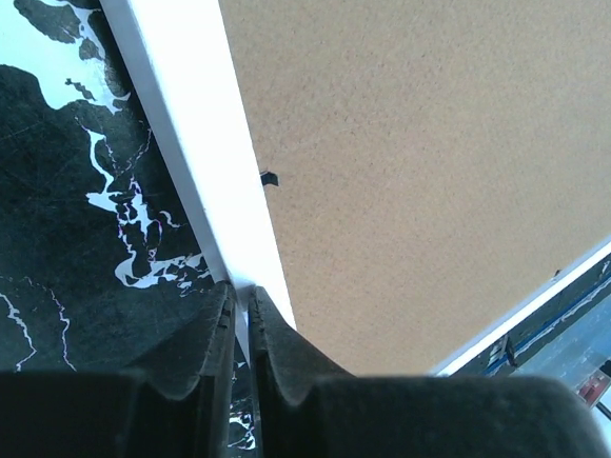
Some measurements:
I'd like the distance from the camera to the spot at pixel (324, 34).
12.3 centimetres
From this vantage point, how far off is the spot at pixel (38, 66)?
9.8 centimetres
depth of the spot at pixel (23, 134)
10.3 centimetres
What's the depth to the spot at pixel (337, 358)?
22.2 centimetres
